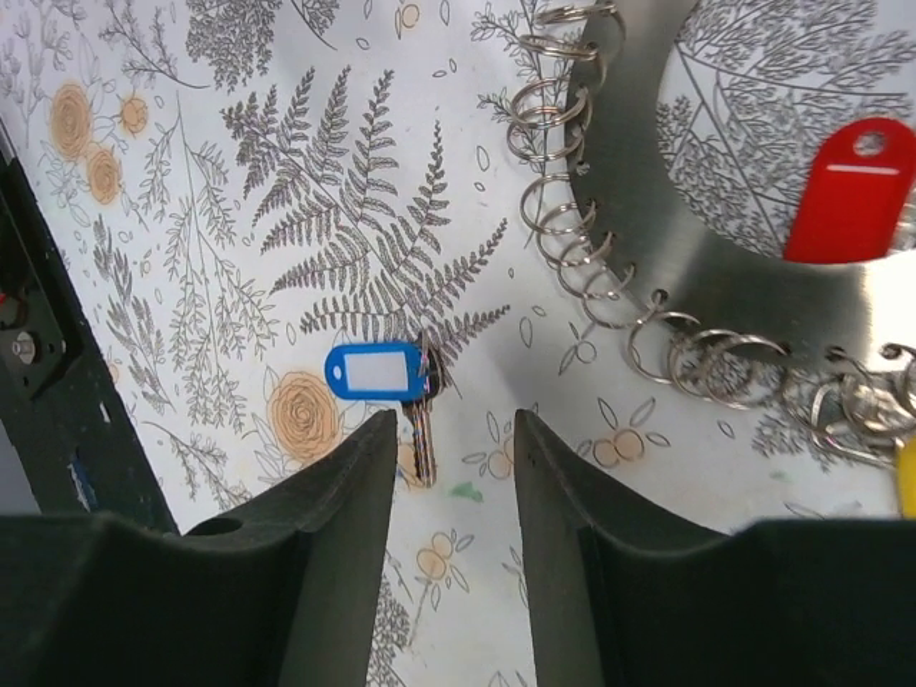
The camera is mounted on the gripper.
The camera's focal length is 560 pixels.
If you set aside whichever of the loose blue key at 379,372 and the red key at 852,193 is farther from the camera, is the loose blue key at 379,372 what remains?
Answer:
no
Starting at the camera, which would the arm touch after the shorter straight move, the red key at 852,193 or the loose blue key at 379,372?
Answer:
the red key
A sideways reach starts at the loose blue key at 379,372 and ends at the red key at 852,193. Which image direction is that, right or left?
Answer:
right
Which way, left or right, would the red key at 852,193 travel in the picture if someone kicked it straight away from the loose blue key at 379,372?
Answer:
right
